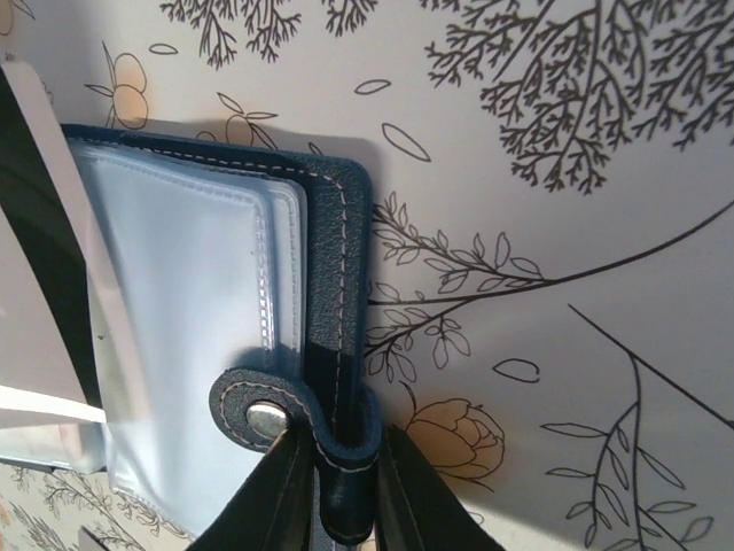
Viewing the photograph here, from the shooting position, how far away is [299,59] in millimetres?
78

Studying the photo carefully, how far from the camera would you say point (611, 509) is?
7.8 centimetres

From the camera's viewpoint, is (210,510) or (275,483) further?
(210,510)

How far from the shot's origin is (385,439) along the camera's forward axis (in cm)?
8.5

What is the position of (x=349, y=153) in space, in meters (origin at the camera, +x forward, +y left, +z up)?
(0.080, 0.003, 0.020)

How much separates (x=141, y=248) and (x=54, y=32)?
0.175 feet

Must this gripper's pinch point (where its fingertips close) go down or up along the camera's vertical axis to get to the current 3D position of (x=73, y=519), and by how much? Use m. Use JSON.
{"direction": "down", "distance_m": 0.066}

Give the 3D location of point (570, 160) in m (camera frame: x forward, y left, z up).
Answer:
(0.065, -0.026, 0.015)

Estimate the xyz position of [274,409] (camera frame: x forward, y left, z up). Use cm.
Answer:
(8.9, 1.7, -2.4)

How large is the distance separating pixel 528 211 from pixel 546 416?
3.2cm

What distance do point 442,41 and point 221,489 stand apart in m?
0.102

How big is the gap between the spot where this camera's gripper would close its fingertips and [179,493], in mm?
55

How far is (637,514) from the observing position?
0.249 ft

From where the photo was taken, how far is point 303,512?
7.6 centimetres

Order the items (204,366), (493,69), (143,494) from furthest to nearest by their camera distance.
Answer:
(143,494)
(204,366)
(493,69)

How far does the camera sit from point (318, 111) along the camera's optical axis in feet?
0.262

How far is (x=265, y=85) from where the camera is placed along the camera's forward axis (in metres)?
0.083

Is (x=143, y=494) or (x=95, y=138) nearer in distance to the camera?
(x=95, y=138)

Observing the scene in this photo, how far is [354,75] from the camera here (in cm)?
7.5

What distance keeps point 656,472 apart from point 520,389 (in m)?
0.021

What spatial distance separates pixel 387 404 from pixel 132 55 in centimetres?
8.5

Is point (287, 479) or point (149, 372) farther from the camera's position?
point (149, 372)

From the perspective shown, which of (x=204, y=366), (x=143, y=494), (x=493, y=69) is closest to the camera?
(x=493, y=69)

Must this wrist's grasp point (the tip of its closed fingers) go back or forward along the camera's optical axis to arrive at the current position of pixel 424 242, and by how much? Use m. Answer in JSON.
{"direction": "back", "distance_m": 0.017}

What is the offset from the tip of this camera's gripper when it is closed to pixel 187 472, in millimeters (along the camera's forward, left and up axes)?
(21, 40, -13)

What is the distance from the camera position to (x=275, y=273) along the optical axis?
0.278ft

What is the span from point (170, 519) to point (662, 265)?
129mm
